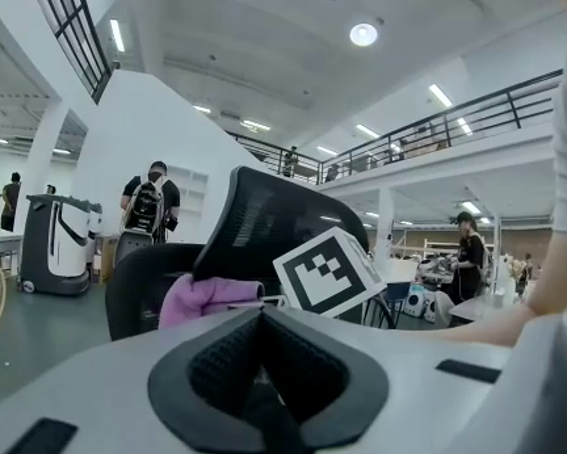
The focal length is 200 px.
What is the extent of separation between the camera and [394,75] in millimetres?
3814

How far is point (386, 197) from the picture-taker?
3728mm

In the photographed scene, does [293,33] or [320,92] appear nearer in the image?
[293,33]

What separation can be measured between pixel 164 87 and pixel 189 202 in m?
2.174

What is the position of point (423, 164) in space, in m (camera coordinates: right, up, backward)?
(2.424, 1.031, -2.985)

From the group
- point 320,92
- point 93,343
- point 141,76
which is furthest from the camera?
point 320,92

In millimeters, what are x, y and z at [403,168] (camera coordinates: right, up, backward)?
(2237, 1046, -3326)

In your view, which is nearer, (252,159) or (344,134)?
(252,159)

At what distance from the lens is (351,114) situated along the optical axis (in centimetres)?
539.4

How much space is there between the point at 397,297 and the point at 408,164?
7.771ft

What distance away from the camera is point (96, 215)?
2015mm

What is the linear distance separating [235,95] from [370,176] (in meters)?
5.232

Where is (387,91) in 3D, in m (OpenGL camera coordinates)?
(2.770, 3.427, -4.199)

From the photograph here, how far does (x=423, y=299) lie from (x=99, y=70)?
6.512 metres

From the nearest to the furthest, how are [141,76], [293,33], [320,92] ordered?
[141,76] → [293,33] → [320,92]

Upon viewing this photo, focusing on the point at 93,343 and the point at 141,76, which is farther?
the point at 141,76

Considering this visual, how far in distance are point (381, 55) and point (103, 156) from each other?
6116 mm

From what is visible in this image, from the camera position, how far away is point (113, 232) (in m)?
2.331

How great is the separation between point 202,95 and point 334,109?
15.109 ft

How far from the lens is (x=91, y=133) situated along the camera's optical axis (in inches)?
82.49

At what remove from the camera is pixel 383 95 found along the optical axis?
4.343m

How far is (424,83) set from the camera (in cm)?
388.3

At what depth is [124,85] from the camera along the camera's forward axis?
2276 mm
